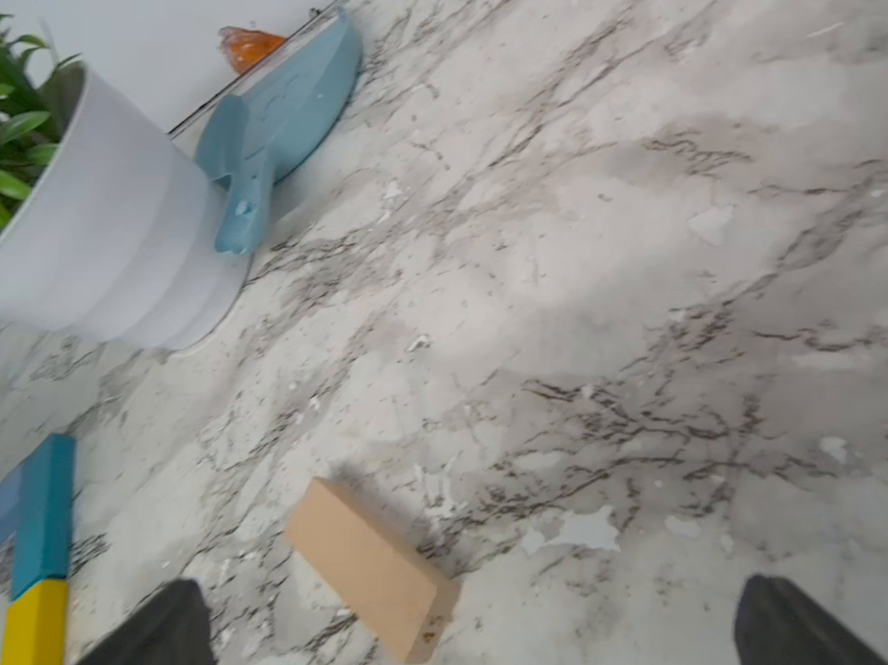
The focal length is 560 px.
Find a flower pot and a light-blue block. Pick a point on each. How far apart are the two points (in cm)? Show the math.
Flower pot: pixel (104, 265), depth ~ 26.9 cm
Light-blue block: pixel (43, 535), depth ~ 31.8 cm
Offset in the image plane ~ 15.6 cm
Depth offset = 31.8 - 26.9 = 4.9 cm
Total distance = sqrt(offset in the image plane**2 + depth offset**2) = sqrt(15.6**2 + 4.9**2) = 16.4 cm
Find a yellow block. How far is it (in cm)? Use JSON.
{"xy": [32, 639], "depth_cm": 28.5}
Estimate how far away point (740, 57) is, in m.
0.22
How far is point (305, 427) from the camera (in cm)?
26.6
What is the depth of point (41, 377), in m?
0.44
